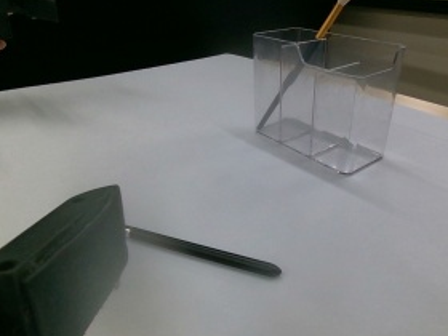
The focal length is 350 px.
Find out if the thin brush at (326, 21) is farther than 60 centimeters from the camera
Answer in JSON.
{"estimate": false}
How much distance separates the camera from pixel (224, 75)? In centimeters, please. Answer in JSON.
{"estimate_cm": 57.7}
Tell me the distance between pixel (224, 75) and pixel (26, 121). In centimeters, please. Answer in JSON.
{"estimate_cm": 29.0}
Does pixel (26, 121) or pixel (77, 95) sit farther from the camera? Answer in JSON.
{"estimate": "pixel (77, 95)"}
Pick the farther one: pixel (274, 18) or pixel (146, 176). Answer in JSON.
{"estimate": "pixel (274, 18)"}
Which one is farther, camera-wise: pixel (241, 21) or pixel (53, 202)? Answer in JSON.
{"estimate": "pixel (241, 21)"}
